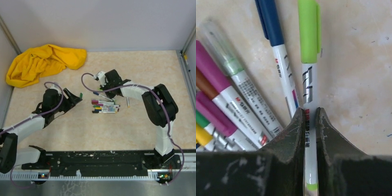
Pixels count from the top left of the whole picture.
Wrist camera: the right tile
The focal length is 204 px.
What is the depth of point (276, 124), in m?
0.165
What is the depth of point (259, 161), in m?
0.033
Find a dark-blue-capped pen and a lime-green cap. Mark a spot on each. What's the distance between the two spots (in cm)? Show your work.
Dark-blue-capped pen: at (270, 13), depth ≈ 14.6 cm
Lime-green cap: at (309, 28), depth ≈ 13.1 cm
Offset in the image plane ≈ 3.2 cm
Depth offset = 14.6 − 13.1 = 1.5 cm
Distance = √(offset in the image plane² + depth offset²) = √(3.2² + 1.5²) = 3.5 cm
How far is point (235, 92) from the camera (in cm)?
15.3
